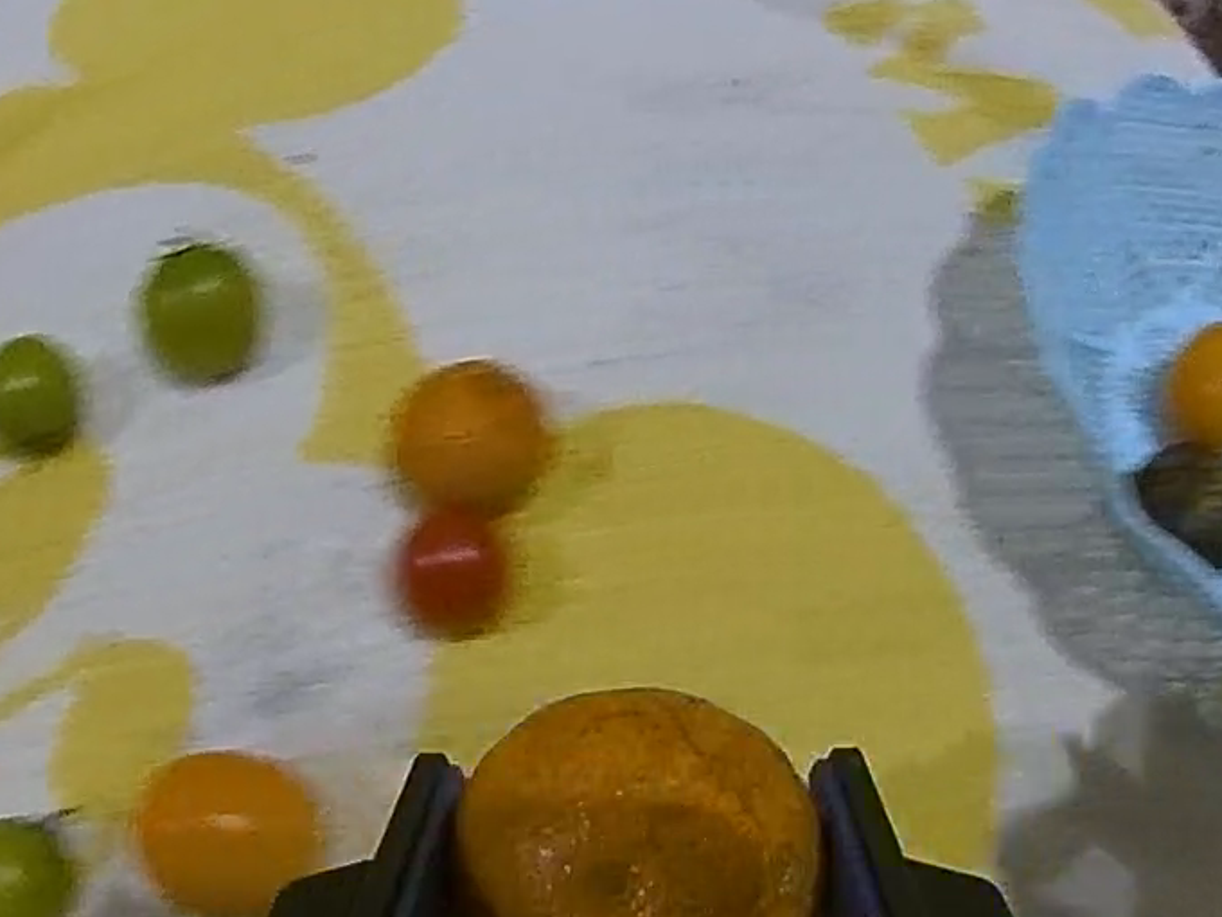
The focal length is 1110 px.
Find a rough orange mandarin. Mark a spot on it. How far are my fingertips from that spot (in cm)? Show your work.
Where the fingertips would meet: at (637, 787), depth ≈ 13.1 cm
Rough orange mandarin: at (638, 874), depth ≈ 9.7 cm
Forward = object depth − fingertip depth = 9.7 − 13.1 = -3.4 cm
Right of the fingertips ≈ 0.0 cm
Down from the fingertips ≈ -0.1 cm
Straight-line distance = √(forward² + right² + down²) = √((-3.4)² + 0.0² + (-0.1)²) = 3.4 cm
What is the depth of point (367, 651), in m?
0.259
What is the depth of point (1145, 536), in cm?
23.6
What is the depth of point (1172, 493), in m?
0.274
